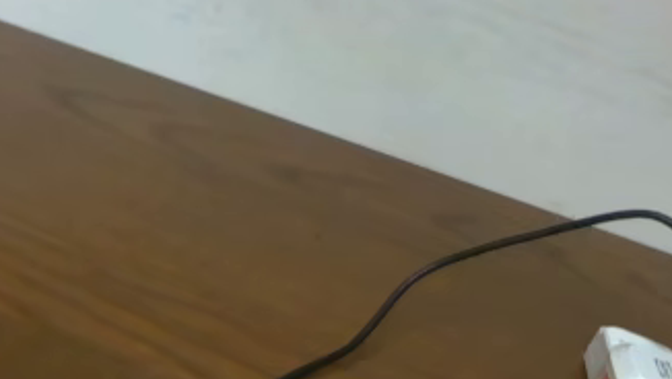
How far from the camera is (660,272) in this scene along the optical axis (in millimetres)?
550

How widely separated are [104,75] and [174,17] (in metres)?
0.082

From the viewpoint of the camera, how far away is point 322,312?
0.394 m

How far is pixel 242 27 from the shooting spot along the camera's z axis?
2.007ft

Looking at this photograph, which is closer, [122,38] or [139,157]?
[139,157]

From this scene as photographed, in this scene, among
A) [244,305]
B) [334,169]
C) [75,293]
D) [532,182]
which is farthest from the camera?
[532,182]

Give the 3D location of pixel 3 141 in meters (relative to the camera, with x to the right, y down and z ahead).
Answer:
(-0.231, -0.033, 0.473)

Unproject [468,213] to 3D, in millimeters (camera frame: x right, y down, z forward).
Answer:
(112, 20, 557)

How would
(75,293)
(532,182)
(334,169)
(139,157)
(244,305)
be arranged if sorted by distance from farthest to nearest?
1. (532,182)
2. (334,169)
3. (139,157)
4. (244,305)
5. (75,293)

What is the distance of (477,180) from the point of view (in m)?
0.623

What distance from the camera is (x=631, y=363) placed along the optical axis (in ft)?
1.094

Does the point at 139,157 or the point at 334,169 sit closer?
the point at 139,157

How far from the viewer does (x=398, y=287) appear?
43.4 cm

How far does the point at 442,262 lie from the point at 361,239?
0.195ft

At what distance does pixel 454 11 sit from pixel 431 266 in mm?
228

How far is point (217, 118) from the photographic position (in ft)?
1.960

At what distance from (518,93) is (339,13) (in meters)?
0.170

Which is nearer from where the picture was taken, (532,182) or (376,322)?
(376,322)

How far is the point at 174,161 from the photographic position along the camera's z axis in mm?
510

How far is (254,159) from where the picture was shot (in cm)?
54.4

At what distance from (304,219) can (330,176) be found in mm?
81

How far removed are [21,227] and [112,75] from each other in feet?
0.850

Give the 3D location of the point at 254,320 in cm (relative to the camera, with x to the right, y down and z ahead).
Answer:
(-4.5, 7.3, 37.2)
